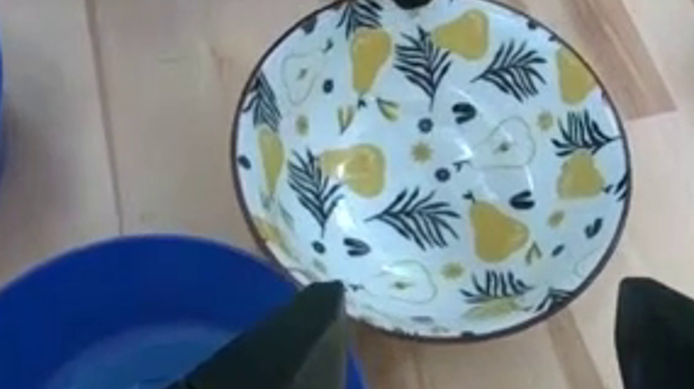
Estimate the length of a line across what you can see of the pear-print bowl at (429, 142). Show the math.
Real span ~ 12.0 cm
Edge pixels: (267, 55), (599, 267)
Span in the image = sqrt((599 - 267)**2 + (267 - 55)**2) = 394 px
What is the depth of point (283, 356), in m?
0.08
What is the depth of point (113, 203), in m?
0.28
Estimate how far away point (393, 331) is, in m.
0.22
